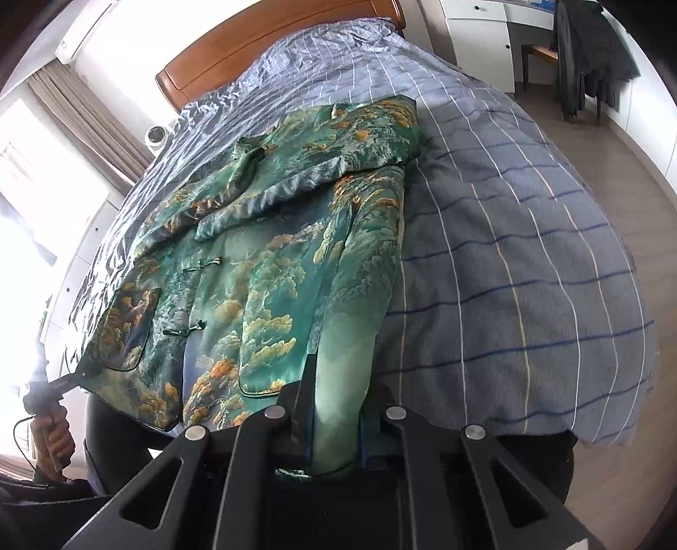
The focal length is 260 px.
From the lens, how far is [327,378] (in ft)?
0.296

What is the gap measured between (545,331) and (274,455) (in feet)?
0.616

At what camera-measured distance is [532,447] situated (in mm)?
112

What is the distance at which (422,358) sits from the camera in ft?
0.575

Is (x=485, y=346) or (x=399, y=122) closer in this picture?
(x=485, y=346)

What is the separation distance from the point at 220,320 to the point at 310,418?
0.208 meters

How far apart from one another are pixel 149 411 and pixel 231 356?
0.168m

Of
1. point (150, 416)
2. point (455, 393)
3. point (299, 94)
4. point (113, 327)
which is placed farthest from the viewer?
point (299, 94)

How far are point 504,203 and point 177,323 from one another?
0.392m

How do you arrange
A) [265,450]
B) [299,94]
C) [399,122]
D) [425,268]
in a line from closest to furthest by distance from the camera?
[265,450] → [425,268] → [399,122] → [299,94]

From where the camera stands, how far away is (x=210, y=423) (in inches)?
8.04

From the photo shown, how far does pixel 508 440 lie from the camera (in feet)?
0.407

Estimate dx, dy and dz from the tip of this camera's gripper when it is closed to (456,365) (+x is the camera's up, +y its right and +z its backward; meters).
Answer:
(-0.012, 0.083, -0.033)

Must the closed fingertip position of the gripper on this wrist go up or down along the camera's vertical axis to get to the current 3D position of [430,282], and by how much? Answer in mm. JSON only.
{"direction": "up", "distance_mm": 47}

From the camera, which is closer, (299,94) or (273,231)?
(273,231)

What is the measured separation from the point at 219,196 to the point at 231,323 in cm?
23.9

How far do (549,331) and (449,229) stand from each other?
0.126 meters

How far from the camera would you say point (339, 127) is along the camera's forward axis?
0.326 meters

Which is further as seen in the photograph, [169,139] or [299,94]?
[169,139]

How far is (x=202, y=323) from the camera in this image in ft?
0.865

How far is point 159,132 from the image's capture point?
1.599 meters

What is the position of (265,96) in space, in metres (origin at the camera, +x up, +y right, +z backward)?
(0.832, -0.286, -0.836)

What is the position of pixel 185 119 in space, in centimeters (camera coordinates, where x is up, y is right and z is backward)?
(112.0, -94.6, -119.1)

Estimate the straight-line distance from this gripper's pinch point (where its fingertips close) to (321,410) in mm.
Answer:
48

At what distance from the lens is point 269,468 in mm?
54

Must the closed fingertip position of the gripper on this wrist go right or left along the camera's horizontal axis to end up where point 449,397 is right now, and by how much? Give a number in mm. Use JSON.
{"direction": "right", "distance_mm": 76}

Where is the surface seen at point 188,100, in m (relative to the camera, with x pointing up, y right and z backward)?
(1.506, -1.118, -1.371)
